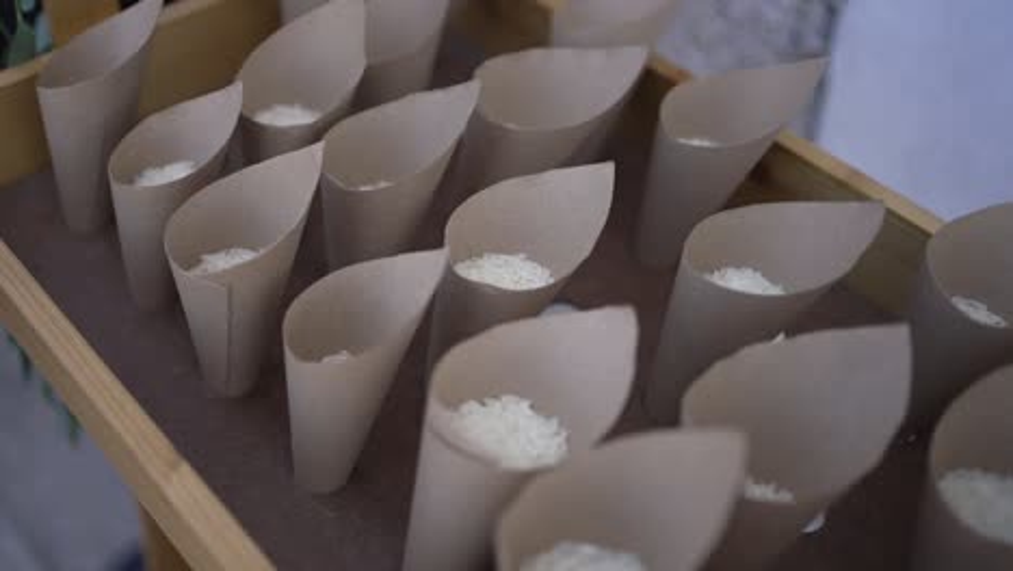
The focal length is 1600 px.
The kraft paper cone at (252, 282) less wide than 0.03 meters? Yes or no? no
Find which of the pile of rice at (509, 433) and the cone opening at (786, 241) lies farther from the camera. the cone opening
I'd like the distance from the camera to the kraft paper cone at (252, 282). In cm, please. about 74.0 centimeters
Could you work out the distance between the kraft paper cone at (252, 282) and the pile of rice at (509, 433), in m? about 0.151 meters
